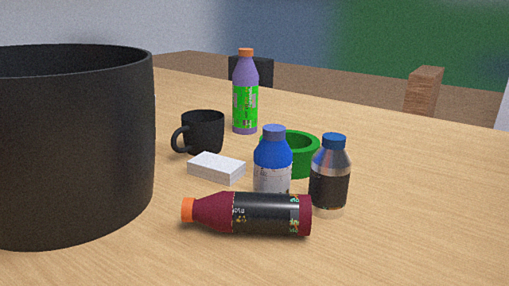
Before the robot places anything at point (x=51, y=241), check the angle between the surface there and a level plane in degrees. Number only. 81
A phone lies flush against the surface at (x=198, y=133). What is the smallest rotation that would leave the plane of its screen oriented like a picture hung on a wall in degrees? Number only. 2
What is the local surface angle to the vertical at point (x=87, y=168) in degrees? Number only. 4
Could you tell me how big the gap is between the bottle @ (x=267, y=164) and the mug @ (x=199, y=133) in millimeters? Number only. 155
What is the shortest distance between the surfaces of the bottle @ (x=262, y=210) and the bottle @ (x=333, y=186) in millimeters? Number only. 16
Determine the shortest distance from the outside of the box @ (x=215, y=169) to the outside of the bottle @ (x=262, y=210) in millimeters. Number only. 78
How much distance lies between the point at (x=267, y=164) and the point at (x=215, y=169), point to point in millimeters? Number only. 123
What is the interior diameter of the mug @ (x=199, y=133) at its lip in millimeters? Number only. 77
